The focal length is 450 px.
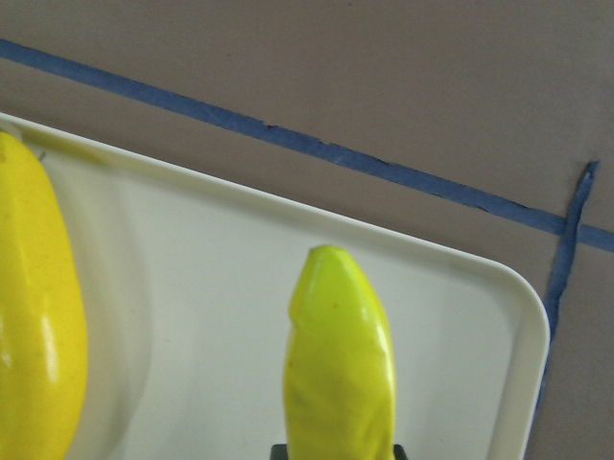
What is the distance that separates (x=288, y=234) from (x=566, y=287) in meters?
0.145

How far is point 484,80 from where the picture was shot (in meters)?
0.238

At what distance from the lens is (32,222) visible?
19.9 cm

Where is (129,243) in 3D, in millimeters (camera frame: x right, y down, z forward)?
(-90, 6, 226)

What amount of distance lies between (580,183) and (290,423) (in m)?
0.195

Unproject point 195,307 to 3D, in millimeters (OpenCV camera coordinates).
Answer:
(-56, 37, 223)

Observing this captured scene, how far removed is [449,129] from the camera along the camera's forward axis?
0.772 feet

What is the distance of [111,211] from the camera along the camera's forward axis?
22.8 cm

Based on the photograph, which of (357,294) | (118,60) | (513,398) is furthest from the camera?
(118,60)

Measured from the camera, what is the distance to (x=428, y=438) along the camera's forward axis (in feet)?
0.712

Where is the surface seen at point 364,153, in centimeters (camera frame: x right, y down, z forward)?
(3.0, -4.1, 23.4)

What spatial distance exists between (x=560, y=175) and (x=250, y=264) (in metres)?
0.168

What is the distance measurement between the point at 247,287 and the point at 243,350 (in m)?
0.031

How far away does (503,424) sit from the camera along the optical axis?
216mm

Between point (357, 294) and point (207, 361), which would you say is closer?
point (357, 294)

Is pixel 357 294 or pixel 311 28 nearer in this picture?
pixel 357 294

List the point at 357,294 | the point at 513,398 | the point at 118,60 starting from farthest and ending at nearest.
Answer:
1. the point at 118,60
2. the point at 513,398
3. the point at 357,294

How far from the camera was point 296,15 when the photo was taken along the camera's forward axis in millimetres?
241

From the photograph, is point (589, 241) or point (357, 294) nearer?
point (357, 294)

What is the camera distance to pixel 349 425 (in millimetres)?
136

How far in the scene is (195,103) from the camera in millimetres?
235

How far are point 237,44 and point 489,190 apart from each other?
6.07 inches

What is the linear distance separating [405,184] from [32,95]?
0.664ft
